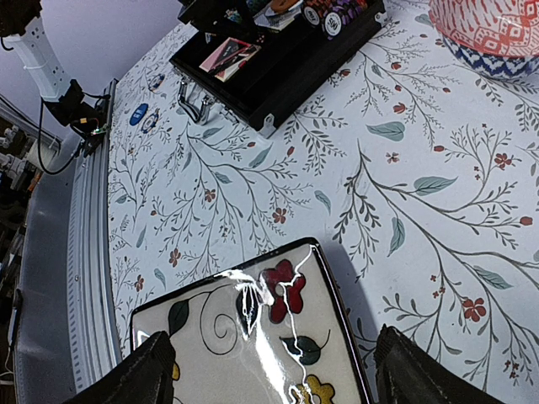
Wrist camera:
[request] For alignment with the pink bowl seen at (493, 27), how should the TCP move across and up or down in its own frame?
[reply] Right by 0.21 meters and up by 0.16 meters.
[request] how far the plate seen at (261, 334) from gripper fingers
[reply] 0.11 meters.
[request] Suppose you drive the end effector forward by 0.07 meters. Would you still come up short of the pink bowl seen at (493, 27)?
[reply] Yes.
